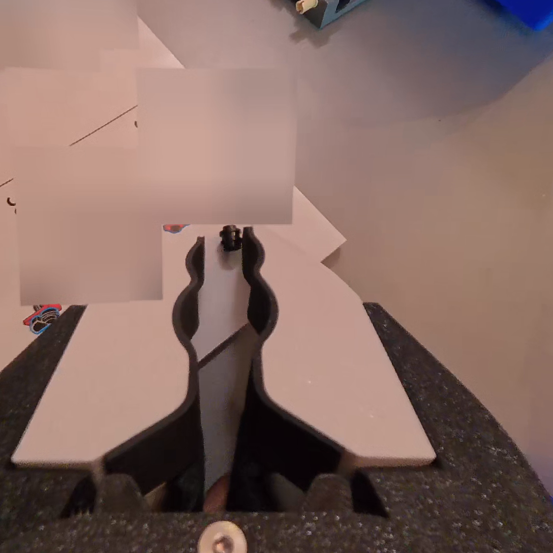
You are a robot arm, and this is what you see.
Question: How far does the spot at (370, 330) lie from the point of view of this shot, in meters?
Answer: 0.090 m

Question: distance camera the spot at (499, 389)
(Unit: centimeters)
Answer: 15.8 cm

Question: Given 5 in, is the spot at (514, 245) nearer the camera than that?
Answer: nope

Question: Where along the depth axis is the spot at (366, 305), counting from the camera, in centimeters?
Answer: 9.7 cm

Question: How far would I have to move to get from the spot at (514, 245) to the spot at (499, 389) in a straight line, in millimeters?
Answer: 58 mm

